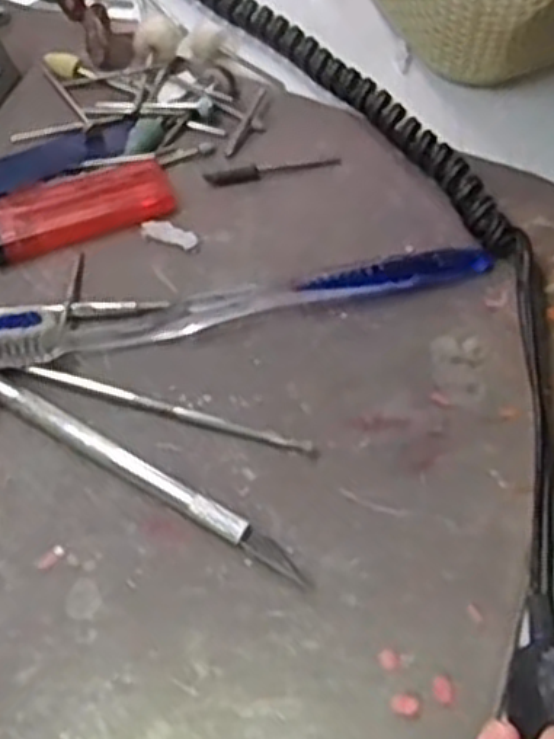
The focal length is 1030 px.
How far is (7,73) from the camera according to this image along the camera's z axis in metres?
0.402

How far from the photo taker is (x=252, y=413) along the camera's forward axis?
0.347 meters

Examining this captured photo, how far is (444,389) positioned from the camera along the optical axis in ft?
1.156

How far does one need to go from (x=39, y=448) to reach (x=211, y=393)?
0.191 ft

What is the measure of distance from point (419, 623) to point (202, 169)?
7.18 inches

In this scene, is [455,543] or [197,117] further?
[197,117]

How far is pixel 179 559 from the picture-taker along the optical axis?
12.82 inches

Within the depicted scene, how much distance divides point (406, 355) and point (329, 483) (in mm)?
54

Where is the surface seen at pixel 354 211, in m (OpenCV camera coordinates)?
(0.029, -0.060, 0.383)

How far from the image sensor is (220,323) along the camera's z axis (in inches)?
14.24

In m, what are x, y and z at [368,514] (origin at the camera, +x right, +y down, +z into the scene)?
(0.029, 0.045, 0.332)

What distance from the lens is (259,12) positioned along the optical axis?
41.9 cm

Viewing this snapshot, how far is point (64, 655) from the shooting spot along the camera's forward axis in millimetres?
313

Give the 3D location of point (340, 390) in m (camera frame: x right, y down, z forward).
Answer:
(0.022, 0.007, 0.351)

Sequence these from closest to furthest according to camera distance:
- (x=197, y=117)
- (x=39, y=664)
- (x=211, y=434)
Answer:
1. (x=39, y=664)
2. (x=211, y=434)
3. (x=197, y=117)

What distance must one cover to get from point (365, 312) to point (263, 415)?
0.054 meters

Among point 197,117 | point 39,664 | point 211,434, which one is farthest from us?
point 197,117

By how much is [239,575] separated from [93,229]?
137 mm

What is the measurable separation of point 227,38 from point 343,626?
244mm

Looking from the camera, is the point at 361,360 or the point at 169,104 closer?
the point at 361,360

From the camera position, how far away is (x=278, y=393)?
35.0cm

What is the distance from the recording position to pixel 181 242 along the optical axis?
0.374 meters
